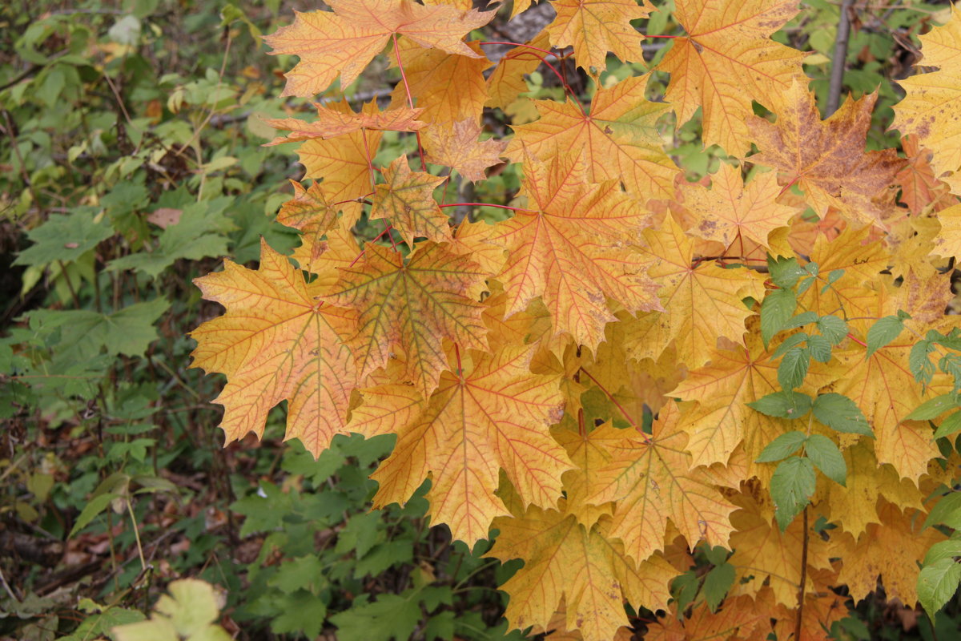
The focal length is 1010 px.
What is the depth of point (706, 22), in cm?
81.3
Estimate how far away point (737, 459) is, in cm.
77.4
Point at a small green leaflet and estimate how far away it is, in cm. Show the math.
Position in the image: (792, 488)
Endpoints: (780, 530), (801, 457)
Span in the image = sqrt((801 - 780)^2 + (530 - 457)^2) = 76 px
Actual span ≈ 5.4 cm
Distance from the camera = focal length * actual span / span in the image = 1010 * 5.4 / 76 = 71.8 cm
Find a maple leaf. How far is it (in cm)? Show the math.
Position in the image: (277, 352)
Endpoints: (231, 261), (325, 448)
Span in the image = sqrt((325 - 231)^2 + (448 - 261)^2) = 209 px
Actual span ≈ 15.3 cm
Distance from the camera = focal length * actual span / span in the image = 1010 * 15.3 / 209 = 73.9 cm
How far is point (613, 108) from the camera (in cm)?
80.8
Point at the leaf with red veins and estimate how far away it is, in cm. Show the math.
Position in the image: (575, 250)
Endpoints: (548, 165), (601, 338)
Span in the image = sqrt((601 - 548)^2 + (338 - 165)^2) = 181 px
Actual span ≈ 13.0 cm
Distance from the camera = focal length * actual span / span in the image = 1010 * 13.0 / 181 = 72.5 cm
